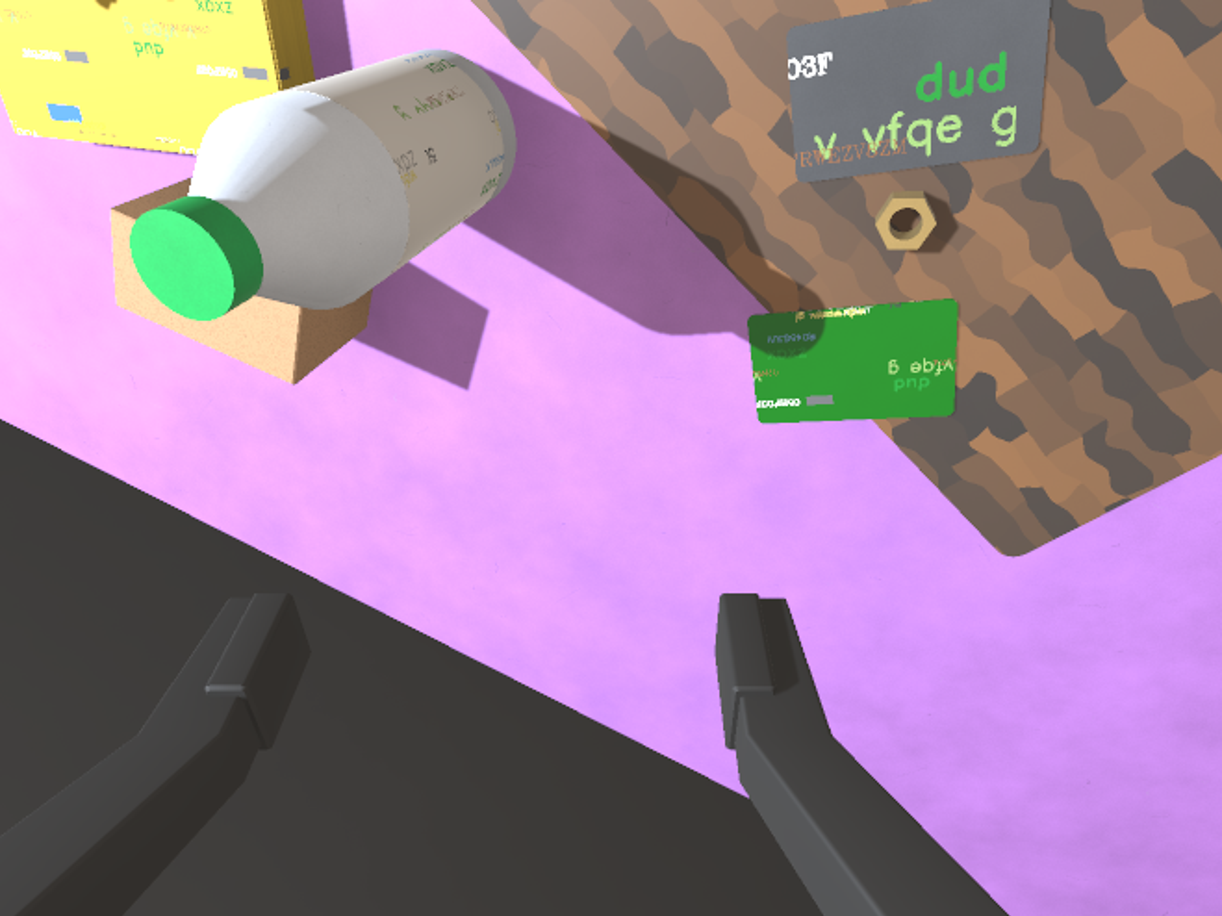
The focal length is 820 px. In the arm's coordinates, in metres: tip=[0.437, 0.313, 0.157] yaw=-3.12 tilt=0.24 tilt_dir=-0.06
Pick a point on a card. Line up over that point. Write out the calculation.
Card: pixel (916, 86)
Where the gripper would land: (734, 190)
Gap right in the image: about 0.063 m
Gap up in the image: about 0.040 m
Image right, in the arm's axes = (cos(yaw), sin(yaw)) = (cos(-3.12), sin(-3.12)) = (-1.000, -0.022)
Image up, in the arm's axes = (-sin(yaw), cos(yaw)) = (0.022, -1.000)
Move = gap right * image right + gap up * image up = 0.063 * (-1.000, -0.022) + 0.040 * (0.022, -1.000) = (-0.062, -0.041) m
Target = tip + move = (0.437, 0.313) + (-0.062, -0.041) = (0.375, 0.272) m
Distance to move = sqrt((-0.062)^2 + (-0.041)^2) = 0.074 m
Lined up before moving (within 0.02 m)? 0.074 >= 0.02, so no
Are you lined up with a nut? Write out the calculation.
Nut: pixel (911, 236)
Where the gripper would land: (734, 190)
Gap right in the image: about 0.070 m
Gap up in the image: about -0.012 m
Image right, in the arm's axes = (cos(yaw), sin(yaw)) = (cos(-3.12), sin(-3.12)) = (-1.000, -0.022)
Image up, in the arm's axes = (-sin(yaw), cos(yaw)) = (0.022, -1.000)
Move = gap right * image right + gap up * image up = 0.070 * (-1.000, -0.022) + (-0.012) * (0.022, -1.000) = (-0.070, 0.010) m
Target = tip + move = (0.437, 0.313) + (-0.070, 0.010) = (0.367, 0.323) m
Distance to move = sqrt((-0.070)^2 + 0.010^2) = 0.071 m
Lined up (within 0.02 m)? 0.071 >= 0.02, so no
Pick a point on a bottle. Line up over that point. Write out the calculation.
Bottle: pixel (329, 186)
Where the gripper would land: (734, 190)
Gap right in the image: about -0.101 m
Gap up in the image: about 0.027 m
Image right, in the arm's axes = (cos(yaw), sin(yaw)) = (cos(-3.12), sin(-3.12)) = (-1.000, -0.022)
Image up, in the arm's axes = (-sin(yaw), cos(yaw)) = (0.022, -1.000)
Move = gap right * image right + gap up * image up = -0.101 * (-1.000, -0.022) + 0.027 * (0.022, -1.000) = (0.102, -0.025) m
Target = tip + move = (0.437, 0.313) + (0.102, -0.025) = (0.539, 0.288) m
Distance to move = sqrt(0.102^2 + (-0.025)^2) = 0.105 m
Lined up before moving (within 0.02 m)? 0.105 >= 0.02, so no
